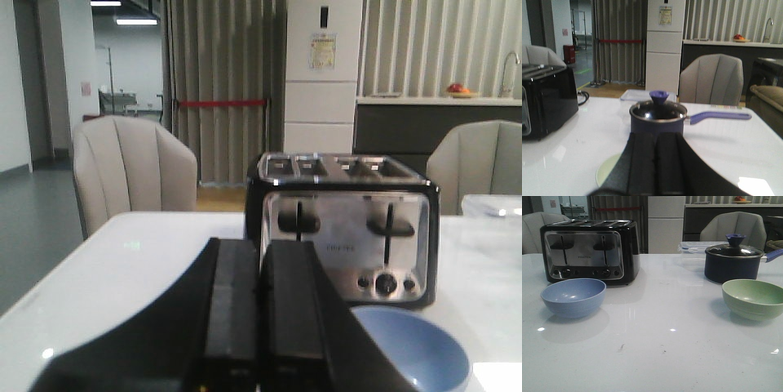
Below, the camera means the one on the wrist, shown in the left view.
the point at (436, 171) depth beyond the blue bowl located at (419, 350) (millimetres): 1235
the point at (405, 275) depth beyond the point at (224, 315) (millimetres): 449
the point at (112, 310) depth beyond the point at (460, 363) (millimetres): 166
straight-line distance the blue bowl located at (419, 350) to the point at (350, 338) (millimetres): 413
